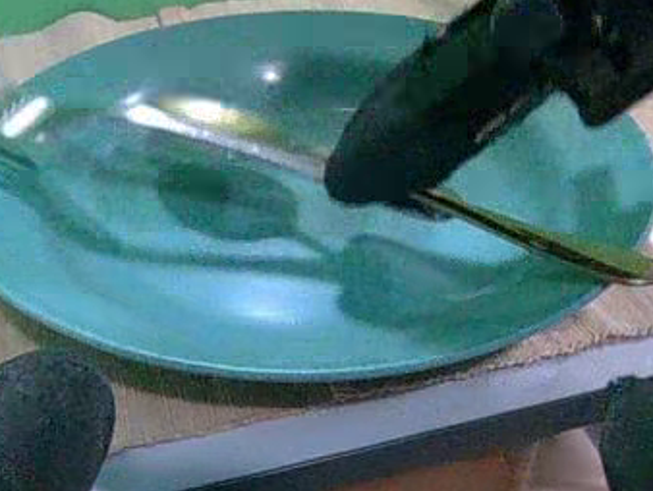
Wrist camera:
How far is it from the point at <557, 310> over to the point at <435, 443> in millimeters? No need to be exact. 48 millimetres
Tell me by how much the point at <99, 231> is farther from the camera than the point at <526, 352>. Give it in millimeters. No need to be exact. 46 millimetres
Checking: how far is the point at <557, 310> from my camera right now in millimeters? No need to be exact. 212 millimetres
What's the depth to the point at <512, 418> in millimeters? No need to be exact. 210 millimetres
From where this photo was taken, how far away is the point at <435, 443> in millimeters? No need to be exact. 204 millimetres
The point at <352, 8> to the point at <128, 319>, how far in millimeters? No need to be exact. 297 millimetres
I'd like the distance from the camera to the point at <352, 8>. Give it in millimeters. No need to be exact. 464 millimetres
